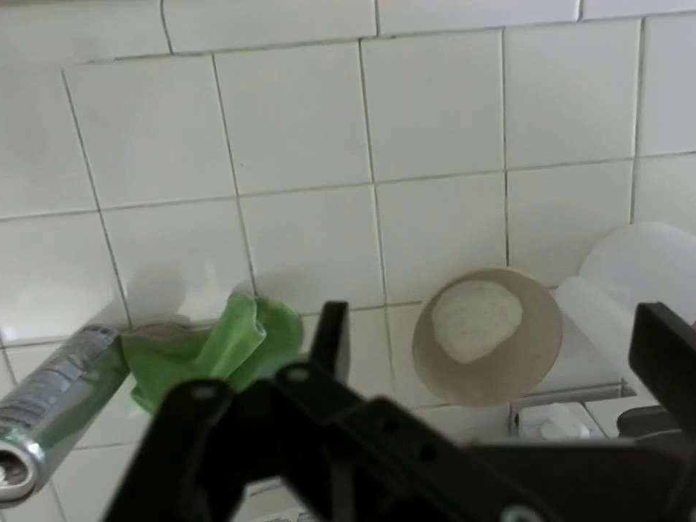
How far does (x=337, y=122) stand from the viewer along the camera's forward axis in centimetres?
42.5

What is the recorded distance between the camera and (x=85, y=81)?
16.40 inches

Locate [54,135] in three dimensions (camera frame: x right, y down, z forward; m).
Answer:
(-0.224, -0.096, 0.429)

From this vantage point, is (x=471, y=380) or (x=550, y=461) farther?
(x=471, y=380)

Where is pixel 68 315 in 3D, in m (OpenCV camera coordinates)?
(-0.238, 0.047, 0.478)

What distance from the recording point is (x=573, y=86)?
1.359 feet

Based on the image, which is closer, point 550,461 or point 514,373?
point 550,461

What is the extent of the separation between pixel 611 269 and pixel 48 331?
490 mm

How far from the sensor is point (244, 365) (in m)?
0.428

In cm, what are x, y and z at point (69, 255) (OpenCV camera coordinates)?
(-22.9, -0.4, 46.0)

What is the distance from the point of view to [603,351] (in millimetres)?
409

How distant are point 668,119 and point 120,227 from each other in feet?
1.511

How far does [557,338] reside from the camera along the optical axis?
1.366 feet

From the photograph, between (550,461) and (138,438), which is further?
(138,438)

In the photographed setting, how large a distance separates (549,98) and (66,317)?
445 mm

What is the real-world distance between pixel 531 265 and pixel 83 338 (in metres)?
0.381

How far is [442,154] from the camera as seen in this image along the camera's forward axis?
0.431 metres

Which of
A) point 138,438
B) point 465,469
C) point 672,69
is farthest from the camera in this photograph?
point 138,438

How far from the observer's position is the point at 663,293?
14.44 inches

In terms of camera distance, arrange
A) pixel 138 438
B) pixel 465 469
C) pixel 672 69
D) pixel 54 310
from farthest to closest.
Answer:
pixel 138 438 > pixel 54 310 > pixel 672 69 > pixel 465 469

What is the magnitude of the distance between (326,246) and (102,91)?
0.676 feet

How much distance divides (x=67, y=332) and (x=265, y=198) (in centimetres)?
21.2

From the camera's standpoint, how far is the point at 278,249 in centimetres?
45.7
